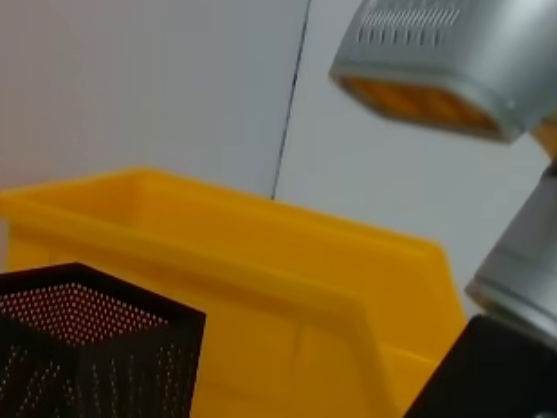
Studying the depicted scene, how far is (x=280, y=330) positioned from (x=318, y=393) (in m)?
0.03

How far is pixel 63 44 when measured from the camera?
1.998 ft

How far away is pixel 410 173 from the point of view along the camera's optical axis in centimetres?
89.7

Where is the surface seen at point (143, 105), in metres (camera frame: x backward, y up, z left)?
(-0.703, 0.066, 0.086)

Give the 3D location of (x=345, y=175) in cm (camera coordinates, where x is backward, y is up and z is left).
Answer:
(-91.7, 2.8, -5.6)

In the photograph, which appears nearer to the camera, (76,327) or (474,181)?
(76,327)

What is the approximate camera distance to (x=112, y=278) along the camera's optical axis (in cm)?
44.7

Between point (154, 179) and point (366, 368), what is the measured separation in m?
0.22

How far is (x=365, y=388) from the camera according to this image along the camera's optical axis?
1.477 ft

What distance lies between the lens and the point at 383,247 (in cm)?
57.1

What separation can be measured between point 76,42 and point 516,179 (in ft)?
1.29

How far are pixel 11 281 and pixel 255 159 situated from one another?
0.47 meters

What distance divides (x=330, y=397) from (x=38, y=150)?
24.5 centimetres

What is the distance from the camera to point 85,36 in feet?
2.05

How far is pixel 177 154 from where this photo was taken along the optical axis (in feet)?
2.50

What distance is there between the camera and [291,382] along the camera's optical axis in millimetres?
466

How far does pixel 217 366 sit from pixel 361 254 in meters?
0.13

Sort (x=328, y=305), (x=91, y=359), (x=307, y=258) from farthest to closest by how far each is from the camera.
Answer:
1. (x=307, y=258)
2. (x=328, y=305)
3. (x=91, y=359)

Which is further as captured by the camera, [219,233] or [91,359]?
[219,233]

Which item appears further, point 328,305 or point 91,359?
point 328,305

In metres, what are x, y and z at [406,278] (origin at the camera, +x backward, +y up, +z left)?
(-0.569, -0.036, -0.067)

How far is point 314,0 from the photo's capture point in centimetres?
90.1

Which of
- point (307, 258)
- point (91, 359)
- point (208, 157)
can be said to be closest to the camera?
point (91, 359)
